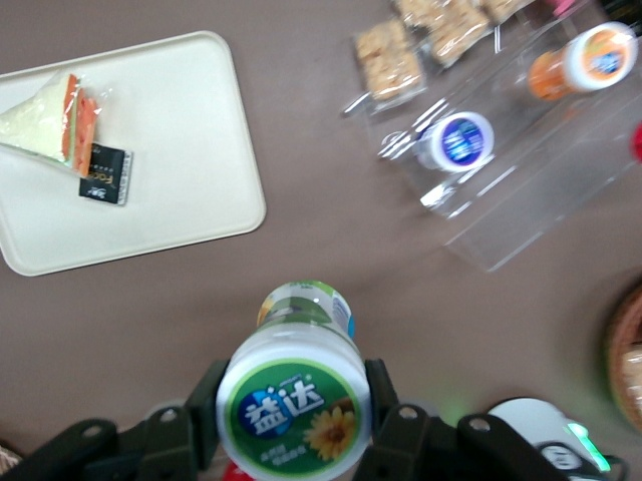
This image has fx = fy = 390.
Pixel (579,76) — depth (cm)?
35.2
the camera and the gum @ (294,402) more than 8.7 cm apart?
Yep
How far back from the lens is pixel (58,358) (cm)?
58.0
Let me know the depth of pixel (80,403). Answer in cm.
59.2
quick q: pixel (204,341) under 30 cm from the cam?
Nope
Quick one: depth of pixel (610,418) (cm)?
60.3
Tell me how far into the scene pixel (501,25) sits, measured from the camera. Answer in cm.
49.5
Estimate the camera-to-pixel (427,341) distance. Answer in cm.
57.8
